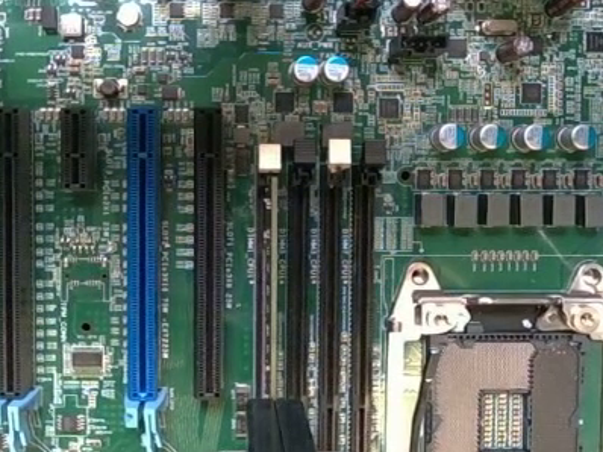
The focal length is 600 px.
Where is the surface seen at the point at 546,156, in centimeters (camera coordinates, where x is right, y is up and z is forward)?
(7.9, 2.3, 20.2)

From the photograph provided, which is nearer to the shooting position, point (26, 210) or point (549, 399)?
point (26, 210)

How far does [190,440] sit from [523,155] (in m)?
0.142

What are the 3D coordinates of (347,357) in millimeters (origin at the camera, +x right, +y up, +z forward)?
(14, -42, 198)

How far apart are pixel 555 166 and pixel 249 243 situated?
0.102 meters

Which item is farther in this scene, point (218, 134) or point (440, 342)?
point (440, 342)

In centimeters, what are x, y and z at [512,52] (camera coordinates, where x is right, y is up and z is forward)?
(6.5, 5.4, 18.9)

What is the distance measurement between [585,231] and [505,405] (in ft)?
0.205

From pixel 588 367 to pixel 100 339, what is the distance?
0.523 feet

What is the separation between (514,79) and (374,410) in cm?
11.6

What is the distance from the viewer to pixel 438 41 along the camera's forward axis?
0.612ft

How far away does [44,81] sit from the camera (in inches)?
7.08

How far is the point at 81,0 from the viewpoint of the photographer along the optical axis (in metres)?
0.179

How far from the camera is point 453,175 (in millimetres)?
198

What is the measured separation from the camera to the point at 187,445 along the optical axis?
0.194 metres

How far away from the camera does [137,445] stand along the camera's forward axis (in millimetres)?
192

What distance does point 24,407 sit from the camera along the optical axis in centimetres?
17.8

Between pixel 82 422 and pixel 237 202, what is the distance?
0.087 metres

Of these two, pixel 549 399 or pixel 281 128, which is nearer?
pixel 281 128

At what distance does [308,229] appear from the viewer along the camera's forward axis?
0.634 feet

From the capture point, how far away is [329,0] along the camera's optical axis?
189 mm
